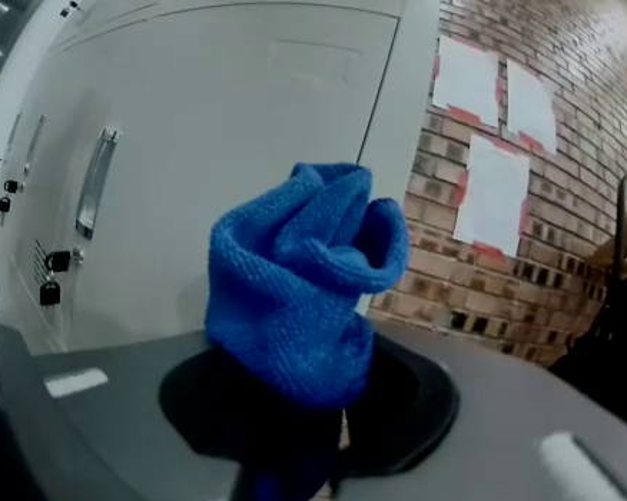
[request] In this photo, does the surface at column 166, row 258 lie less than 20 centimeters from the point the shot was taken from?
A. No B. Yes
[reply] B
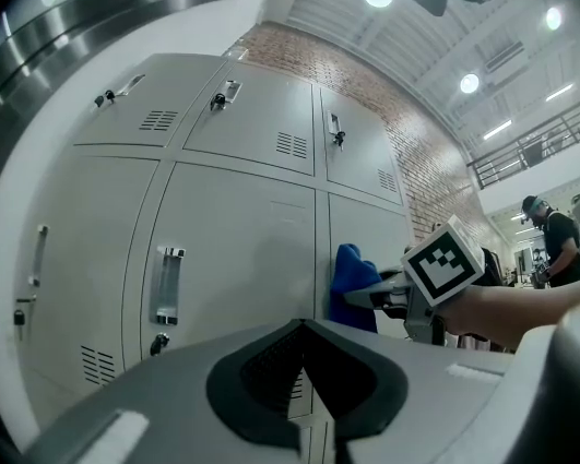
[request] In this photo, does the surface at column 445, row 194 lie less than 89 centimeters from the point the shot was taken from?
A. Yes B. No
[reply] B
